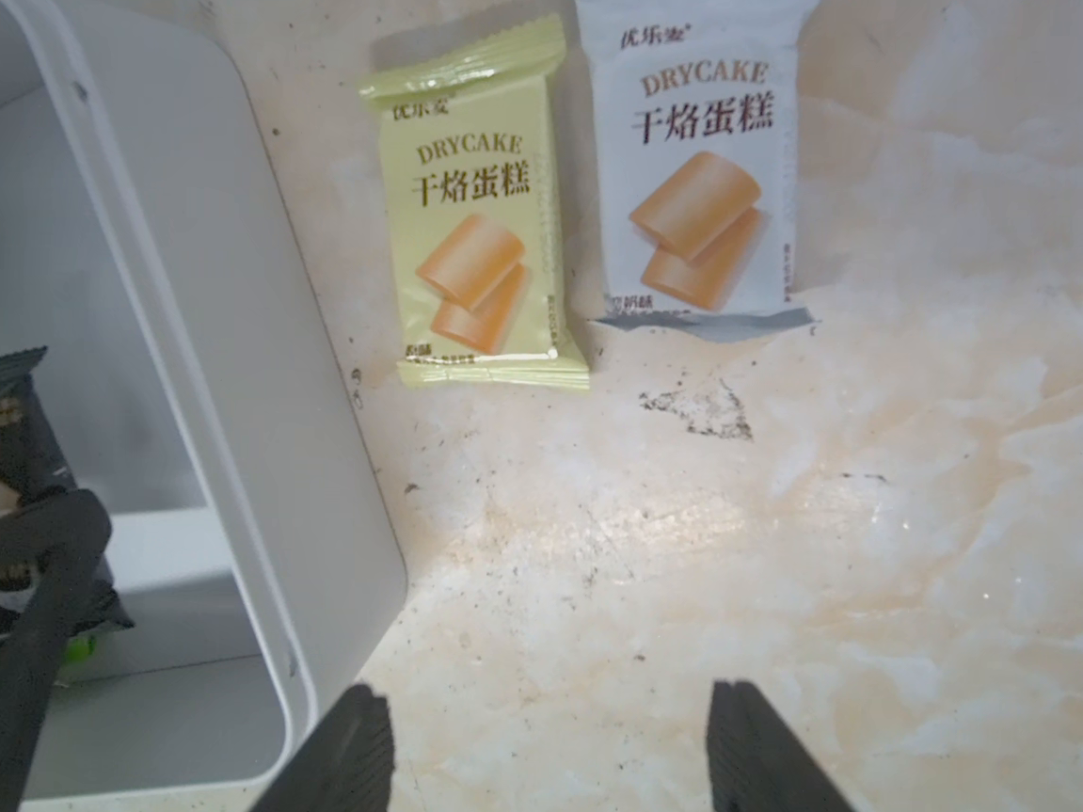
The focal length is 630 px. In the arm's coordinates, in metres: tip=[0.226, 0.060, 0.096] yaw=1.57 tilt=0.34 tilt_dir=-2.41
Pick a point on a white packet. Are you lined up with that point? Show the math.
White packet: at (693, 7)
Spot straight below the gripper: (627, 450)
Error right in the image ≈ 0.013 m
Error up in the image ≈ 0.104 m
Image right, in the arm's axes = (cos(yaw), sin(yaw)) = (cos(1.57), sin(1.57)) = (0.001, 1.000)
Image up, in the arm's axes = (-sin(yaw), cos(yaw)) = (-1.000, 0.001)
Move = error right × image right + error up × image up = 0.013 × (0.001, 1.000) + 0.104 × (-1.000, 0.001) = (-0.104, 0.013) m
New position = tip + move = (0.226, 0.060) + (-0.104, 0.013) = (0.122, 0.073) m
Distance to move = √((-0.104)² + 0.013²) = 0.105 m
Lined up (within 0.02 m)? 0.105 ≥ 0.02, so no
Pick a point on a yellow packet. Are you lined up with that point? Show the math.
Yellow packet: at (462, 109)
Spot straight below the gripper: (627, 450)
Error right in the image ≈ -0.041 m
Error up in the image ≈ 0.084 m
Image right, in the arm's axes = (cos(yaw), sin(yaw)) = (cos(1.57), sin(1.57)) = (0.001, 1.000)
Image up, in the arm's axes = (-sin(yaw), cos(yaw)) = (-1.000, 0.001)
Move = error right × image right + error up × image up = -0.041 × (0.001, 1.000) + 0.084 × (-1.000, 0.001) = (-0.084, -0.041) m
New position = tip + move = (0.226, 0.060) + (-0.084, -0.041) = (0.142, 0.019) m
Distance to move = √((-0.084)² + (-0.041)²) = 0.093 m
Lined up (within 0.02 m)? 0.093 ≥ 0.02, so no
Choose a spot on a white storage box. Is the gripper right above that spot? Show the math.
White storage box: at (117, 255)
Spot straight below the gripper: (627, 450)
Error right in the image ≈ -0.103 m
Error up in the image ≈ 0.054 m
Image right, in the arm's axes = (cos(yaw), sin(yaw)) = (cos(1.57), sin(1.57)) = (0.001, 1.000)
Image up, in the arm's axes = (-sin(yaw), cos(yaw)) = (-1.000, 0.001)
Move = error right × image right + error up × image up = -0.103 × (0.001, 1.000) + 0.054 × (-1.000, 0.001) = (-0.054, -0.103) m
New position = tip + move = (0.226, 0.060) + (-0.054, -0.103) = (0.172, -0.043) m
Distance to move = √((-0.054)² + (-0.103)²) = 0.116 m
Lined up (within 0.02 m)? 0.116 ≥ 0.02, so no
